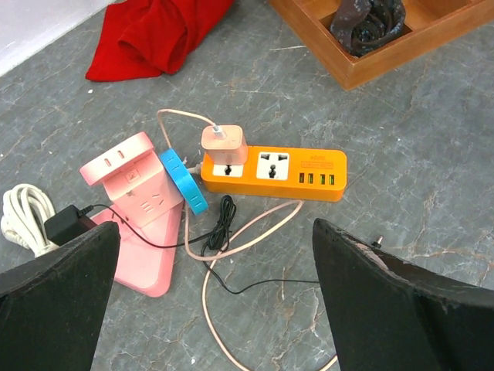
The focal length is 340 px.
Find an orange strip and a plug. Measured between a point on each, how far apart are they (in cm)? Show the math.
Orange strip: pixel (304, 175), depth ≈ 35.9 cm
Plug: pixel (224, 144), depth ≈ 34.0 cm
Gap across the image ≈ 9.2 cm
Depth gap = 35.9 - 34.0 = 1.9 cm
Total distance = √(gap across the image² + depth gap²) = √(9.2² + 1.9²) = 9.4 cm
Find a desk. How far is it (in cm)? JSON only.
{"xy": [441, 154], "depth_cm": 37.6}
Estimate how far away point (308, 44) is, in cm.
46.5
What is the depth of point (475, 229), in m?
0.338
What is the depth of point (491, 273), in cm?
32.0
